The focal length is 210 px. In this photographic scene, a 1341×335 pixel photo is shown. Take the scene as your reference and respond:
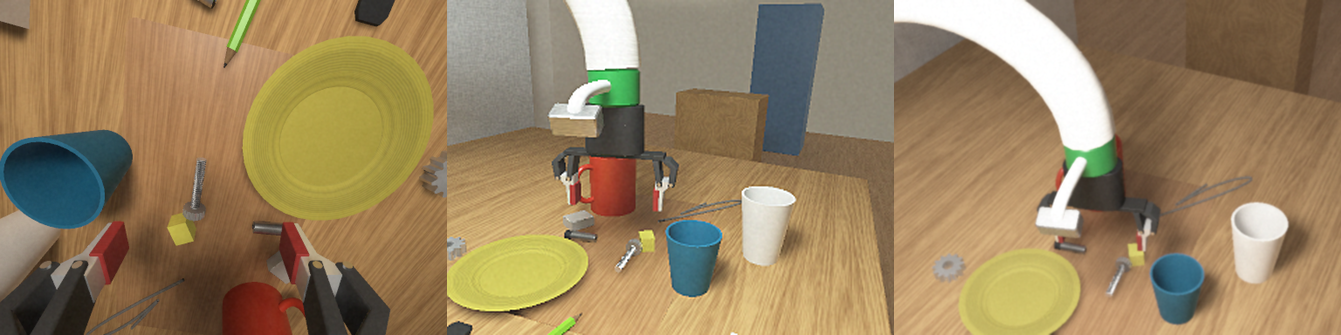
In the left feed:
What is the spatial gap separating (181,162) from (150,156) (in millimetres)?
33

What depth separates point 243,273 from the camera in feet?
0.914

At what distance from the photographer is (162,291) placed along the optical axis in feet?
0.936

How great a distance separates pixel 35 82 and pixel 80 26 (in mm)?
68

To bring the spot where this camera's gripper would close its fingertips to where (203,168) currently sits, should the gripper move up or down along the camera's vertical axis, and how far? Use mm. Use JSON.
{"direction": "up", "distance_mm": 45}

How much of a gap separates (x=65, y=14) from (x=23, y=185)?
0.465 feet

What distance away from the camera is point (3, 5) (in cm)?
15.5

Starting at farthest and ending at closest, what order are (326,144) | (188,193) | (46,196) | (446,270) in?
(446,270) → (188,193) → (326,144) → (46,196)

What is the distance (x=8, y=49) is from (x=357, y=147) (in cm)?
33.1

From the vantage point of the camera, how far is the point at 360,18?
6.74 inches

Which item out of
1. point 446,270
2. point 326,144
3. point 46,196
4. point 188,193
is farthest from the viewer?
point 446,270

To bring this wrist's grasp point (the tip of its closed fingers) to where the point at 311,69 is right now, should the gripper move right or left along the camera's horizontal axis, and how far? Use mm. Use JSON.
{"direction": "right", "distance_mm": 87}

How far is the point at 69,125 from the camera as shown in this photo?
21.0 cm

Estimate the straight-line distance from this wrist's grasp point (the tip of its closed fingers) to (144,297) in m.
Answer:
0.225

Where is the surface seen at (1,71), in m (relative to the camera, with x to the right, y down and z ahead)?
(-0.199, -0.086, 0.192)

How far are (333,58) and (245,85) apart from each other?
0.074m

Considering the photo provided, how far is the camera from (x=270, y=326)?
9.16 inches

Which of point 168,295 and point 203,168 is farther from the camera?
point 168,295

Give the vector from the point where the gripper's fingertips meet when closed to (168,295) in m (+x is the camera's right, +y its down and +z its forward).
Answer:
(-0.063, 0.131, 0.151)

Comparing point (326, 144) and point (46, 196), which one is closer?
point (46, 196)

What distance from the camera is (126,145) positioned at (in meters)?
0.210

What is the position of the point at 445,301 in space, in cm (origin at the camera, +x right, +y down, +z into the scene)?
(30.8, 18.6, 29.7)

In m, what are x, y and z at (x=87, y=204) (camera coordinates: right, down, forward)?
(-0.115, 0.031, 0.181)

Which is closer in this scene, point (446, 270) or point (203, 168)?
point (203, 168)

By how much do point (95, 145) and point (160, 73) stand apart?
0.278ft

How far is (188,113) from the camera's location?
205mm

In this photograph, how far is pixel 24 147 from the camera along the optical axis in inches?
5.66
